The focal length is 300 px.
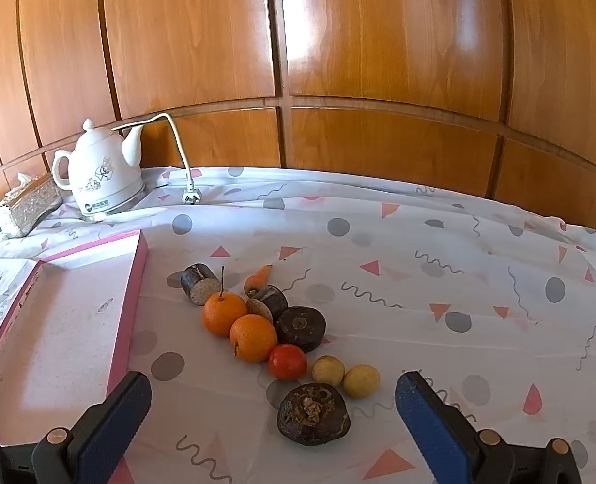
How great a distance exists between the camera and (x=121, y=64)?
476 millimetres

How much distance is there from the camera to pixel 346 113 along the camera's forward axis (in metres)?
0.470

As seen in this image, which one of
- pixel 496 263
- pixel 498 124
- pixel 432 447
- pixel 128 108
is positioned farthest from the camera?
pixel 128 108

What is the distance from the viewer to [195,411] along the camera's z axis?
18.8 cm

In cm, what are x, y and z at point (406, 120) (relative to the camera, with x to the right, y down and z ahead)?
(18.4, -20.8, 45.0)

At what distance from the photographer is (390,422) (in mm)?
184

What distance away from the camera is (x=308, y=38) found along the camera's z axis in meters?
0.408

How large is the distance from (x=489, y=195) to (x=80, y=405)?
65.9cm

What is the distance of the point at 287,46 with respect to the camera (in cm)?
42.3

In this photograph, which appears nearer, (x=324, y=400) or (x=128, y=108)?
(x=324, y=400)

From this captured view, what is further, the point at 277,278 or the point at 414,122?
the point at 414,122

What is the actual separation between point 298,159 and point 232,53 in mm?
235

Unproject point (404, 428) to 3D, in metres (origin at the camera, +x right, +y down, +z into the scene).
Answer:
(0.082, 0.132, 0.178)

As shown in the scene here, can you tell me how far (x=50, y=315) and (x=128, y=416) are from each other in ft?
1.027

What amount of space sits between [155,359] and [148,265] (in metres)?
0.153

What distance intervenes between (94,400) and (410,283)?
33.9cm

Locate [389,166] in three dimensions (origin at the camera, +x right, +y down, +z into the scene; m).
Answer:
(0.162, -0.136, 0.499)

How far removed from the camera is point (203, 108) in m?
0.519

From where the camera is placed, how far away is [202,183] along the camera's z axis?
0.557 m

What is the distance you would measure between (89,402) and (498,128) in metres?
0.666

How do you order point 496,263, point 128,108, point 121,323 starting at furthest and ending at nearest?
1. point 128,108
2. point 496,263
3. point 121,323

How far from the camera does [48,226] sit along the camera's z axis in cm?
50.0
